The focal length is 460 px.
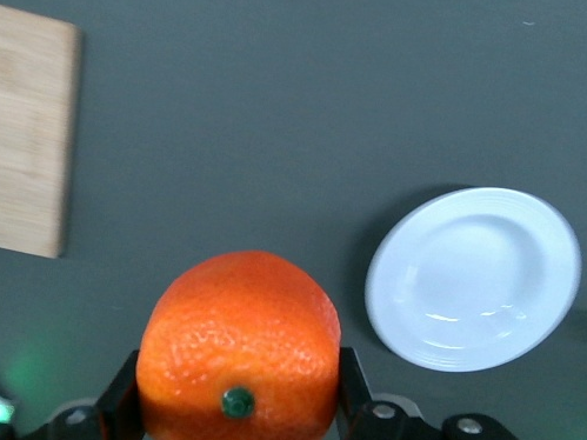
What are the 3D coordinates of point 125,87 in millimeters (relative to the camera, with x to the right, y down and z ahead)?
(-162, -128, 430)

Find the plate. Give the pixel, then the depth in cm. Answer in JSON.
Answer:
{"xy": [473, 278], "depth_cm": 51.2}

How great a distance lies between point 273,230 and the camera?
49.0cm

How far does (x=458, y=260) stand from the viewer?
503 mm

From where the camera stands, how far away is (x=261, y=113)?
44.6cm

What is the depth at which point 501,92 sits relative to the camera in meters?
0.452

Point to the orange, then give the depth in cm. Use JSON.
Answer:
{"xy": [239, 362], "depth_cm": 12.0}

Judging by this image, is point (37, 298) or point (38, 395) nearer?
point (37, 298)

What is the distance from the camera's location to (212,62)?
0.427 meters

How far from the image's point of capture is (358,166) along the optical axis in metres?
0.471

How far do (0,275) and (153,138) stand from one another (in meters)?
0.238

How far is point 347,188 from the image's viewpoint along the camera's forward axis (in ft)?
1.569

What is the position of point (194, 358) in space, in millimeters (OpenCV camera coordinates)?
(-26, 37, 121)

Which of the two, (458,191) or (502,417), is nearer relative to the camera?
(458,191)

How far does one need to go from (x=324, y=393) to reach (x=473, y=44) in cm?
40.6

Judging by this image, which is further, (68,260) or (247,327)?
(68,260)

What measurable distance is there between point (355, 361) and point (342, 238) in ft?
1.161

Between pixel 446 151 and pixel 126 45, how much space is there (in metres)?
0.329

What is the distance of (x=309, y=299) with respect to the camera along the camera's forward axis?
0.140 metres
